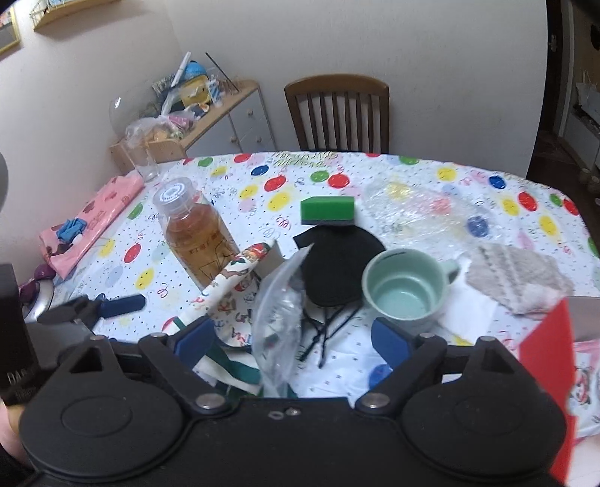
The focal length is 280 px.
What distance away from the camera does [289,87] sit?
1.005 metres

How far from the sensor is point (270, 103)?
1126mm

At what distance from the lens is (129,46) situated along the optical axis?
710mm

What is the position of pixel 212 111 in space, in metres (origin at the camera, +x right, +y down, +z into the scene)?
(-0.306, -0.535, 0.906)

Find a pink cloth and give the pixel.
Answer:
(93, 221)

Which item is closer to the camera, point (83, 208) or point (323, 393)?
point (323, 393)

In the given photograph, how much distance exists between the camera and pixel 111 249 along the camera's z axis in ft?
1.708

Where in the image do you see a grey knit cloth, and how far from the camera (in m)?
(518, 277), 0.277 m

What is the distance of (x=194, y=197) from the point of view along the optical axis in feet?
0.839

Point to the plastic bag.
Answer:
(278,321)

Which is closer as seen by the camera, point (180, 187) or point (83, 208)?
point (180, 187)

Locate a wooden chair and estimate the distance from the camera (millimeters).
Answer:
[337, 108], 1048 millimeters

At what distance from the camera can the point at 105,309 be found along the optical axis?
216 millimetres

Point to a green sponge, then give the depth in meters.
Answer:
(327,209), 0.341 meters

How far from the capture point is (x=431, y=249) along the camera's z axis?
356mm

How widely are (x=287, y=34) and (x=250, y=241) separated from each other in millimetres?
947

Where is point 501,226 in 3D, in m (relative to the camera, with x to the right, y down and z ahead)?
(0.326, -0.046, 0.351)

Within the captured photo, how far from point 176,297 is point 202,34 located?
3.855 ft

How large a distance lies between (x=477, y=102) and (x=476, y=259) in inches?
36.58

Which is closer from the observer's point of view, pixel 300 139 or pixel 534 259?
pixel 534 259

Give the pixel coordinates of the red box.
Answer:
(547, 355)

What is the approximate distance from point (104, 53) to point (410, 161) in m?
1.071

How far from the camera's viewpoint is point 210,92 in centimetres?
88.6
